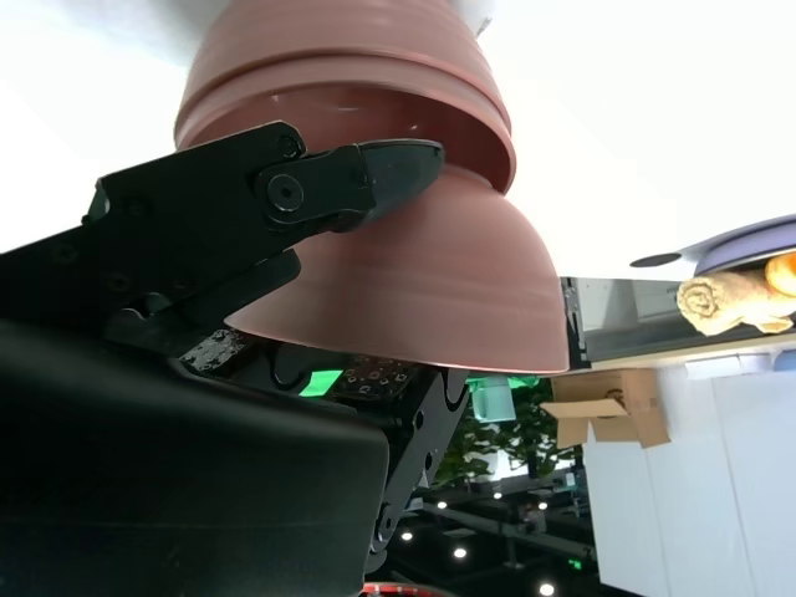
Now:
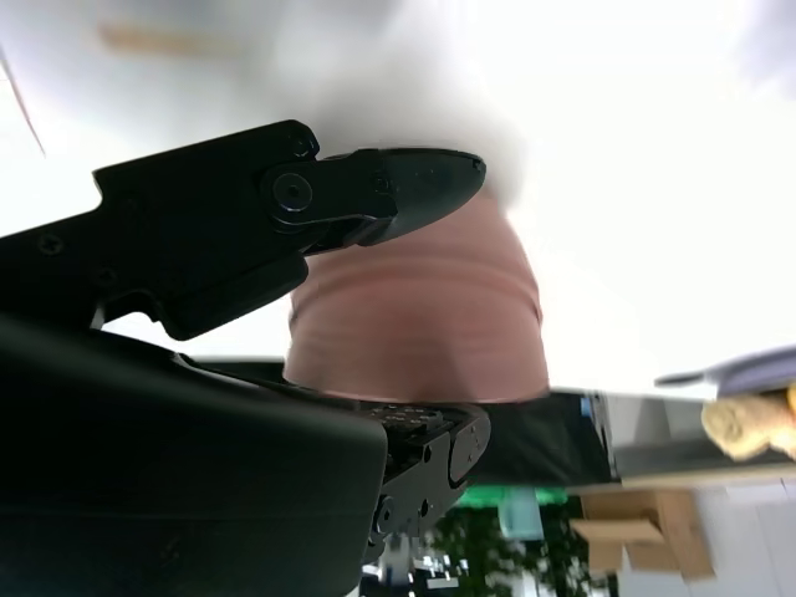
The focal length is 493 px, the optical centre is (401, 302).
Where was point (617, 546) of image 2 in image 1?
[583, 421]
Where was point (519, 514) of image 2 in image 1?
[492, 400]
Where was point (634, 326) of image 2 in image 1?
[615, 201]
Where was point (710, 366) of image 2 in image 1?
[690, 245]
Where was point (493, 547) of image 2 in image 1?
[469, 430]
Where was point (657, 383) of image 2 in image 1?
[633, 266]
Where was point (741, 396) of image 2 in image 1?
[718, 274]
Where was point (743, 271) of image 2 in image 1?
[745, 127]
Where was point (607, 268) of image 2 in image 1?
[590, 127]
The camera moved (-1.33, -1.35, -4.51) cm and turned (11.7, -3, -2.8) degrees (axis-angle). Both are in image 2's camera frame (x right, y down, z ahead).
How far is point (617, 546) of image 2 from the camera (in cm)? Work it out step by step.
In image 1: (583, 421)
Lens distortion: small
With the camera's turn undone = (583, 421) rotated by (-11.7, 3, 2.8) degrees = (619, 549)
Parallax in y = 549 − 546 = 3 px, too small to triangulate
Depth by eye ≈ 210.6 cm
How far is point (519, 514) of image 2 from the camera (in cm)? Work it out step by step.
In image 1: (492, 400)
Lens distortion: small
With the camera's turn undone = (492, 400) rotated by (-11.7, 3, 2.8) degrees = (518, 518)
Parallax in y = 518 − 514 = 4 px, too small to triangulate
Depth by eye ≈ 95.2 cm
